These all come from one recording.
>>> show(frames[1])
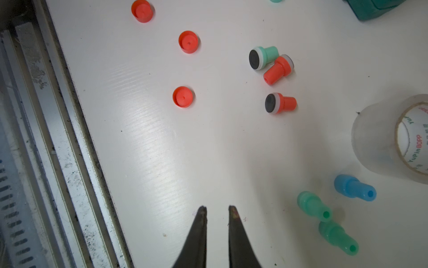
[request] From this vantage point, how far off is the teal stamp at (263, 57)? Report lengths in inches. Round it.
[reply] Approximately 8 in.
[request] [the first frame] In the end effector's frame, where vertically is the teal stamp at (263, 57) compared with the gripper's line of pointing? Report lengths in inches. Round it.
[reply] Up 3 in.
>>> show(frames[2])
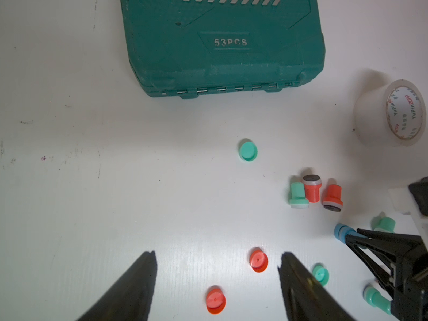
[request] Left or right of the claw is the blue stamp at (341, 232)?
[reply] Right.
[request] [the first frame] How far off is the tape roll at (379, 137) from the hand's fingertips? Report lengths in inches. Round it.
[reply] Approximately 9 in.
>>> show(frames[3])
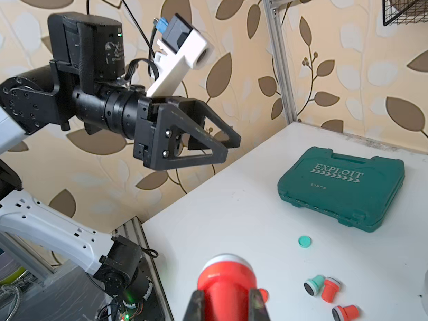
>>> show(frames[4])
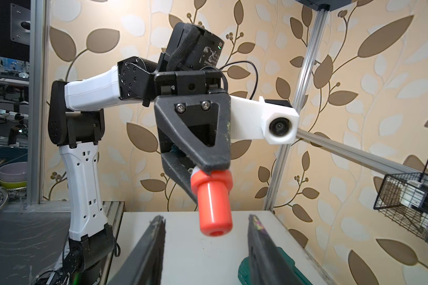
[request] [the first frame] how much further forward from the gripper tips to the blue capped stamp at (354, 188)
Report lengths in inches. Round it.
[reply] Approximately 3 in.
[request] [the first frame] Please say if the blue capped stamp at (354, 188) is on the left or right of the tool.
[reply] Right.
